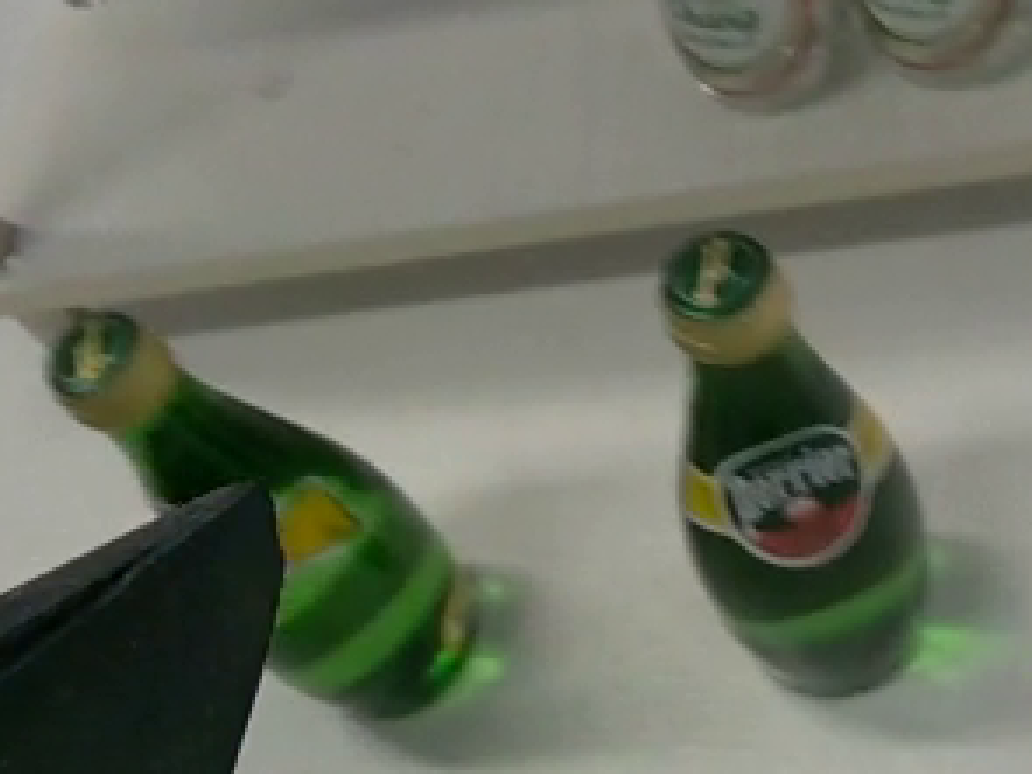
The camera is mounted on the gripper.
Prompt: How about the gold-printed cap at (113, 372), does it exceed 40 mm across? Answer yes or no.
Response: No.

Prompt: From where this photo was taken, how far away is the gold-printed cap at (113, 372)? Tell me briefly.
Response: Depth: 328 mm.

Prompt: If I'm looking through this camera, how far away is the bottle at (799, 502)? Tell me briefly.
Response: Close to 343 mm.

